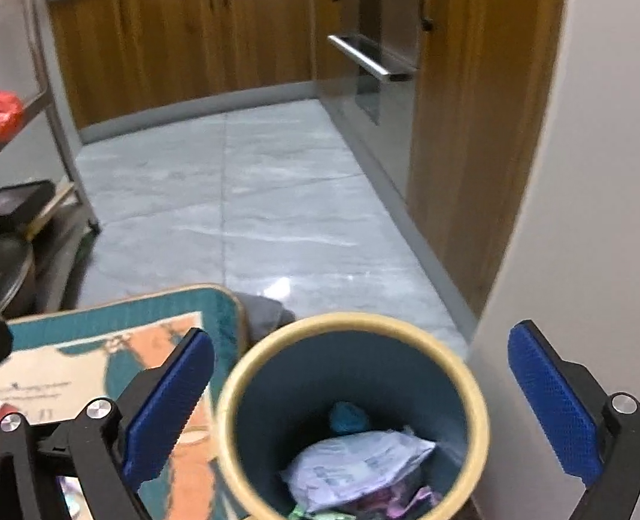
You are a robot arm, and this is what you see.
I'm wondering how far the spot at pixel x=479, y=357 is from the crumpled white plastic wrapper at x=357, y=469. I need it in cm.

~21.0 cm.

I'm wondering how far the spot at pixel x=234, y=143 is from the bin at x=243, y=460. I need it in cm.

~123.1 cm.

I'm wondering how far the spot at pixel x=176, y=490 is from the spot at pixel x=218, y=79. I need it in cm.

~160.2 cm.

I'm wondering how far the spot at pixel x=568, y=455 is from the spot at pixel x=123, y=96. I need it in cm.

~184.7 cm.

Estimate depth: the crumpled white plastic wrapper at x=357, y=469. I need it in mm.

~413 mm.

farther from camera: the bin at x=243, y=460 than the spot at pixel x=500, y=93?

No.

